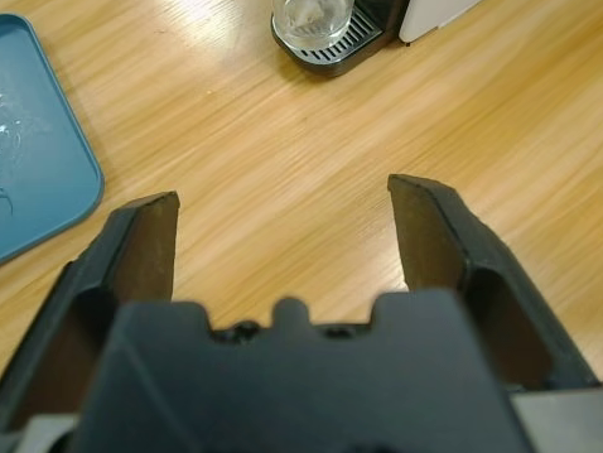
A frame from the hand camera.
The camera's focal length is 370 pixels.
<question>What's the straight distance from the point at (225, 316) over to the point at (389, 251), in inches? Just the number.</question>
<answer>5.3</answer>
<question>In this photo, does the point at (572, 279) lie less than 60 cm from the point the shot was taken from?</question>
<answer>yes</answer>
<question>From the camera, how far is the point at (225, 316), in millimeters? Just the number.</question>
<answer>277</answer>
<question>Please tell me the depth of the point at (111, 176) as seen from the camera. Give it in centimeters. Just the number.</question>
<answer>30.7</answer>
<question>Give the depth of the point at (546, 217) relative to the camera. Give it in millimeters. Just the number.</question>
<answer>306</answer>
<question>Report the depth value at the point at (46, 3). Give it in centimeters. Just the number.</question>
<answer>35.7</answer>
